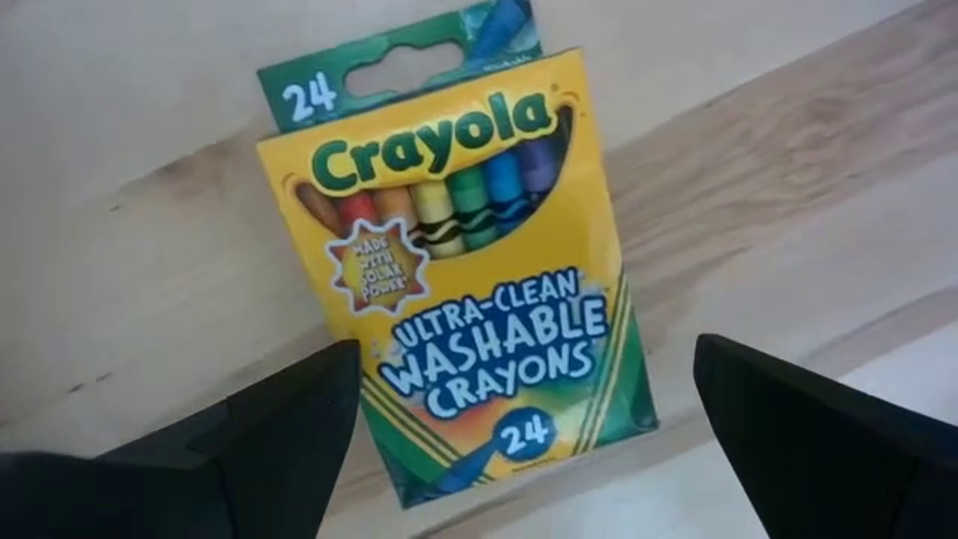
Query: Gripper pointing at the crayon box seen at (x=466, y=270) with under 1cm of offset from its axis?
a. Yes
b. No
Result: b
